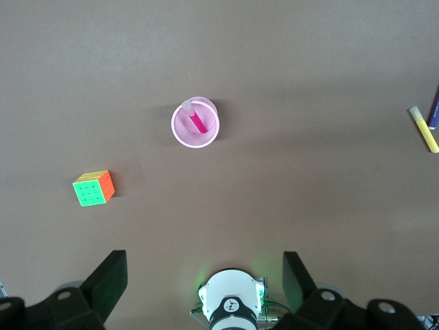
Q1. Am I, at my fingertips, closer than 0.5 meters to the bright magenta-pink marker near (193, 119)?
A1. yes

